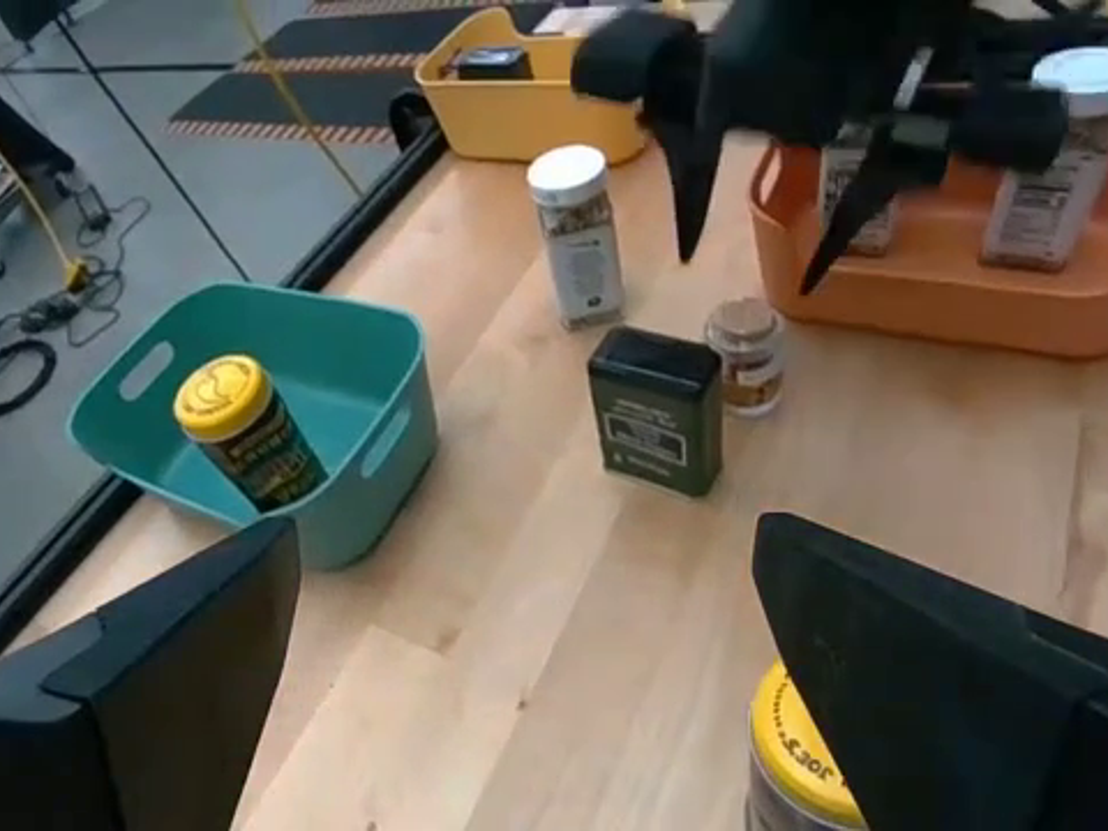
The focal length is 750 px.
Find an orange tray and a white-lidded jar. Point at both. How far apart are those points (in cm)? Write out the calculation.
Orange tray: at (919, 292), depth ≈ 38.2 cm
White-lidded jar: at (566, 171), depth ≈ 42.3 cm
Offset in the image plane ≈ 19.1 cm
Depth offset = 42.3 - 38.2 = 4.1 cm
Straight-line distance = √(offset in the image plane² + depth offset²) = √(19.1² + 4.1²) = 19.5 cm
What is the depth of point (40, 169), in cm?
293.3
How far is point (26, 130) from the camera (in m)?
2.861
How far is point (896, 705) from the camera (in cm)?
7.6
